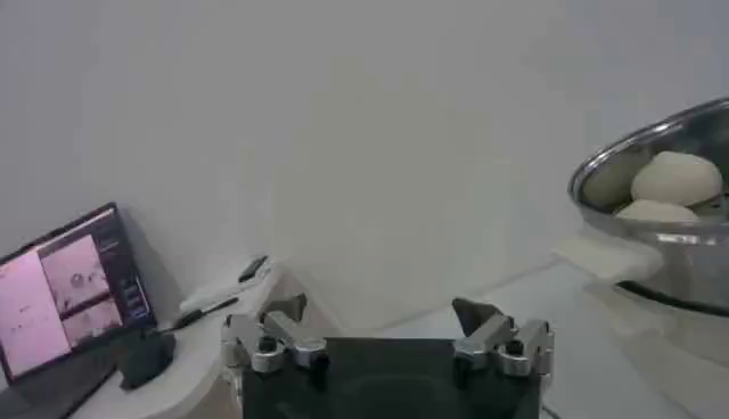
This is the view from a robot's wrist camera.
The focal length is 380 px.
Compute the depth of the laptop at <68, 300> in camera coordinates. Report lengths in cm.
roughly 75.7 centimeters
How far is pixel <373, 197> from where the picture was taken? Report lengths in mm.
roughly 679 millimeters
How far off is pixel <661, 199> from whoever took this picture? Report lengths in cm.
roughly 40.9 centimeters
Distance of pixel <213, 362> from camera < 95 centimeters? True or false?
true
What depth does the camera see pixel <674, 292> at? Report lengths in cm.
roughly 28.6 centimeters
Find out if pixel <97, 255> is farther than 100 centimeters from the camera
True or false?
false
